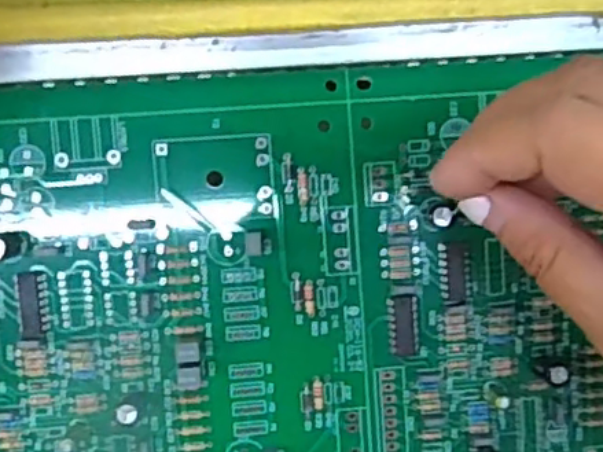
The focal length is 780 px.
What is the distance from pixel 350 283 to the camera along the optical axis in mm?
247

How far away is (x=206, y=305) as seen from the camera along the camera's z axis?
0.808 feet

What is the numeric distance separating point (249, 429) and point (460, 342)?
0.242 feet

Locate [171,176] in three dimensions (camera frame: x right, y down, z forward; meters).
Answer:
(-0.040, -0.015, 0.243)

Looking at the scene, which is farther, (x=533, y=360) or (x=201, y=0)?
(x=533, y=360)

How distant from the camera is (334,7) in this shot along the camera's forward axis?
0.751ft

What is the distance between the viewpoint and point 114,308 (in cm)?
24.5

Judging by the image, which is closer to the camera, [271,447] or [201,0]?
[201,0]

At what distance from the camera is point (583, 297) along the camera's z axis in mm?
187

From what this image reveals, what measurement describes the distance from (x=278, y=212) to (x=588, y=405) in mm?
121

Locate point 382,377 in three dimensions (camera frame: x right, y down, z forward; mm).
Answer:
(26, 49, 250)

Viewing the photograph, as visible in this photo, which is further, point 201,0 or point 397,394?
point 397,394

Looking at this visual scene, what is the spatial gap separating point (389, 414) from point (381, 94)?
0.338 ft

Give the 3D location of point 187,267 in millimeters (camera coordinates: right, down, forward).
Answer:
(-36, 13, 245)

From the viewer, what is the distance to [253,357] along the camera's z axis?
24.8 centimetres

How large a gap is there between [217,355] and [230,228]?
4.0 cm

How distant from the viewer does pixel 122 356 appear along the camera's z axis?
0.25m

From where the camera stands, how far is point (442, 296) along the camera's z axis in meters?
0.25

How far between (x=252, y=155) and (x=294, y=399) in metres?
0.08

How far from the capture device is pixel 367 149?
9.67 inches

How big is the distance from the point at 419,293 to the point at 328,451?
0.194ft
